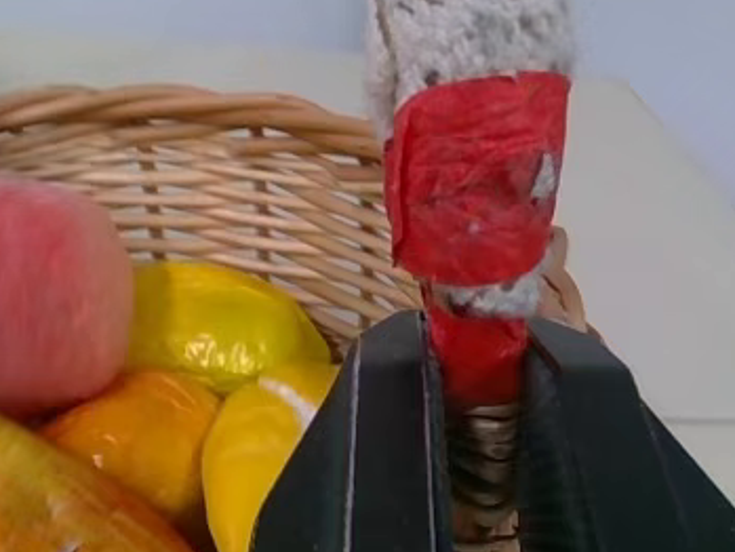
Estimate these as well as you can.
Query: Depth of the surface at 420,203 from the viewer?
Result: 7.4 cm
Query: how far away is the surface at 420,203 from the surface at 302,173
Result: 17.4 cm
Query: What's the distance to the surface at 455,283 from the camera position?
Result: 7.6 cm
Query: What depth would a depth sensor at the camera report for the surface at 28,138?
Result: 23.2 cm
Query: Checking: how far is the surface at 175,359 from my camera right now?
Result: 21.7 cm
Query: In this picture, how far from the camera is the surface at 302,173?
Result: 24.5 cm
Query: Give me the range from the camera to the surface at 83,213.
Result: 21.8 cm
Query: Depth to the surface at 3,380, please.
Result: 20.1 cm
